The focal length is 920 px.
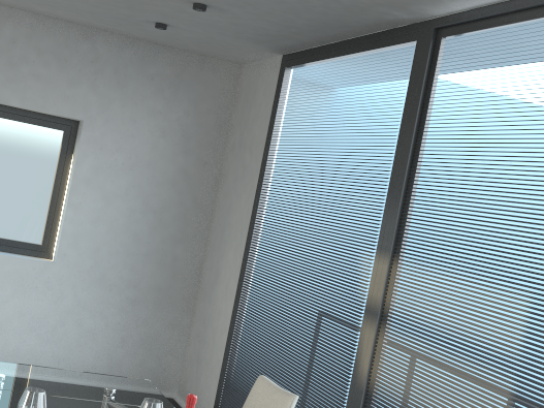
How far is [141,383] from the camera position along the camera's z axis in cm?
410

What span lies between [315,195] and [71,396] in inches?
91.9

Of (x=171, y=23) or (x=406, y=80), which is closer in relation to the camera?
(x=406, y=80)

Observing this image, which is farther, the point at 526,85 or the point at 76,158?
the point at 76,158

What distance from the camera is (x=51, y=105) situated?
678 centimetres

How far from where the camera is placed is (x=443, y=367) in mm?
3994

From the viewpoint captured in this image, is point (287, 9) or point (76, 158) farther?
point (76, 158)

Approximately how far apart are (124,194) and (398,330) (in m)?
3.23

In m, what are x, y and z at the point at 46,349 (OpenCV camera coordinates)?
(-1.71, 1.10, 6.89)

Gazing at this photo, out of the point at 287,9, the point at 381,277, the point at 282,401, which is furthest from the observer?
the point at 287,9

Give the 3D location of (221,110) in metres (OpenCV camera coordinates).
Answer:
(-0.40, -0.75, 7.26)

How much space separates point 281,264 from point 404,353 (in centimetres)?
164

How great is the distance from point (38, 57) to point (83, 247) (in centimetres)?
147

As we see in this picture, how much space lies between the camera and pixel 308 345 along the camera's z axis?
5.19m

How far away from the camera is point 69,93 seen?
6821 millimetres

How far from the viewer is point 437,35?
4.55 meters

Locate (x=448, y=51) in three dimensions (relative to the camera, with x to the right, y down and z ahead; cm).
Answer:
(85, -73, 443)

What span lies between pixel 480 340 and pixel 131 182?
388 centimetres

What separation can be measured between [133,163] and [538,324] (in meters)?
4.21

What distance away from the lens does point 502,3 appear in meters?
4.03

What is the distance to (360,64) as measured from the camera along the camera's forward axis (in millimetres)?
5278

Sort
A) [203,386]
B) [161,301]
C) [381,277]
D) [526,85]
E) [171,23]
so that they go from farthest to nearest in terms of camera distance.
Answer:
[161,301] > [203,386] > [171,23] > [381,277] > [526,85]

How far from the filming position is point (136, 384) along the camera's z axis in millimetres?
4058
